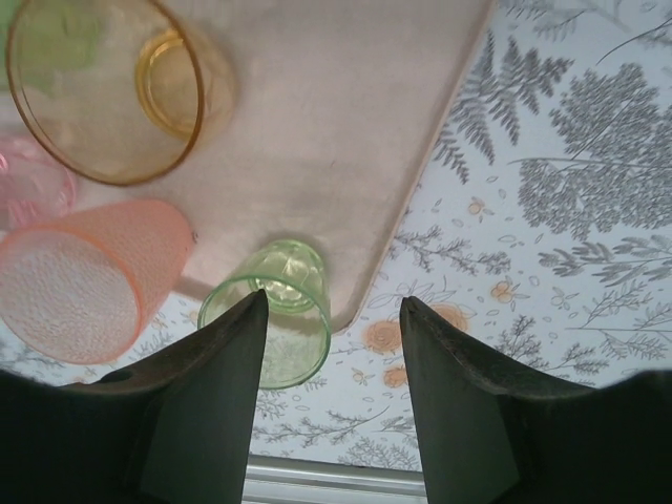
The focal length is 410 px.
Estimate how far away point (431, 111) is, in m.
0.250
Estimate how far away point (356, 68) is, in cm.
24.4
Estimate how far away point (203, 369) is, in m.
0.081
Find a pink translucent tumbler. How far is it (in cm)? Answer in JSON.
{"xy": [87, 277], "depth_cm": 19.7}
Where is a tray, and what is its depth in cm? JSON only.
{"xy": [351, 81], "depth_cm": 24.7}
